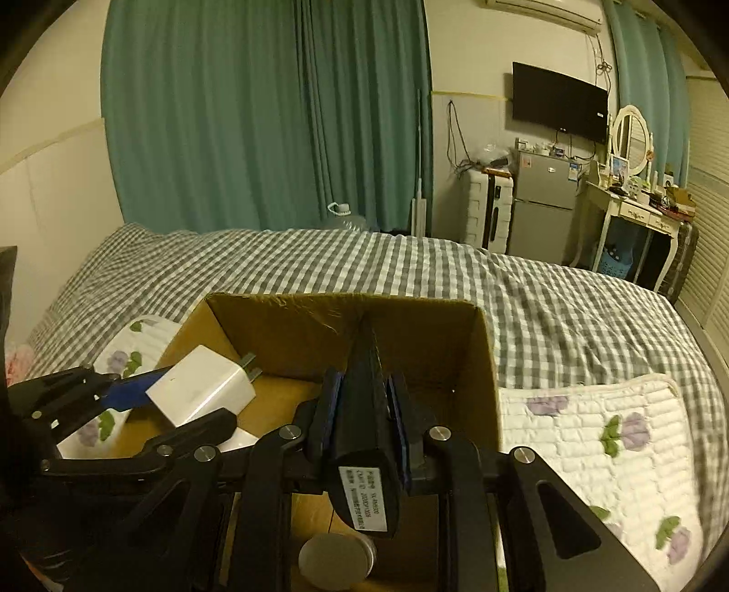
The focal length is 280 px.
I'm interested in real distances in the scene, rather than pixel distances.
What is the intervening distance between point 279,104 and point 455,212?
146.0cm

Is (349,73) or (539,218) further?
(349,73)

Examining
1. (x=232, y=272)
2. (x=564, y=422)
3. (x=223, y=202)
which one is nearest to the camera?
(x=564, y=422)

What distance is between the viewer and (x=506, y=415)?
21.8 cm

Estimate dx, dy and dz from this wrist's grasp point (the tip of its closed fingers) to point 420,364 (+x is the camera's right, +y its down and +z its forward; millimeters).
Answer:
(44, 10, 89)

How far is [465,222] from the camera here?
61.68 inches

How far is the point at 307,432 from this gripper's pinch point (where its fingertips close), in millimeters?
54

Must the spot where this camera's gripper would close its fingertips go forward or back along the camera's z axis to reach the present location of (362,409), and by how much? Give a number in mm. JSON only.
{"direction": "back", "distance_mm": 41}

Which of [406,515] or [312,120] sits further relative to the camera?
[312,120]

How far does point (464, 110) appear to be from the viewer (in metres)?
1.473

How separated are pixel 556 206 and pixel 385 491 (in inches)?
71.92

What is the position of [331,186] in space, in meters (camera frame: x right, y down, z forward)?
(-0.268, -0.963, 2.116)

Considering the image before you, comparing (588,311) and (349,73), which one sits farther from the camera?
(349,73)

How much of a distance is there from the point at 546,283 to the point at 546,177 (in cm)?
137.2

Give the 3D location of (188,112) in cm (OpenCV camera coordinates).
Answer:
(-79.2, -87.5, 85.4)

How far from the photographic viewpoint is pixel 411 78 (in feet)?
4.877

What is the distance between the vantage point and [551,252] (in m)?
1.513

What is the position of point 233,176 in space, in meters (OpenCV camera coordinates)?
(-0.683, -0.674, 1.239)

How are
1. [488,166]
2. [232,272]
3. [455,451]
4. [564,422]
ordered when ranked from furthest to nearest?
[488,166] → [232,272] → [564,422] → [455,451]

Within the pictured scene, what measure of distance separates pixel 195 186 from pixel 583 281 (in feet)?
4.696

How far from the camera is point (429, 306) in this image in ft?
0.582

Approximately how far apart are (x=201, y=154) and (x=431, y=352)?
4.485 feet

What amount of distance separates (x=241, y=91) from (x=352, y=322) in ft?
5.269

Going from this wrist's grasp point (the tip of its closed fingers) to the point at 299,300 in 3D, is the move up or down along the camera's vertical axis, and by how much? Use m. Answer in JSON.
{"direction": "up", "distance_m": 0.040}

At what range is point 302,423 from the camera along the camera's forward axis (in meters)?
0.084

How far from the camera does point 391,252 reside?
1.324 feet

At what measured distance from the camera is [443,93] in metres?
1.454
